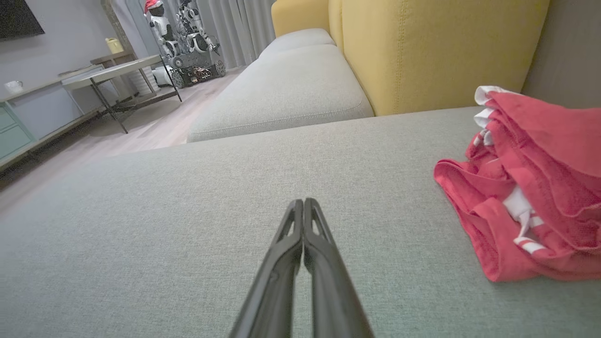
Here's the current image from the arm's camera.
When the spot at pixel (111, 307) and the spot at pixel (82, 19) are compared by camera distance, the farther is the spot at pixel (82, 19).
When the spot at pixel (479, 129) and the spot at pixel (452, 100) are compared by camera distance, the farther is the spot at pixel (452, 100).
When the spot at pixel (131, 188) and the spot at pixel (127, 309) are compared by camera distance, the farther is the spot at pixel (131, 188).
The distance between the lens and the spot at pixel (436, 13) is 41.8 centimeters.
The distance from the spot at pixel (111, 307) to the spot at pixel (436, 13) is 65.7 centimeters.
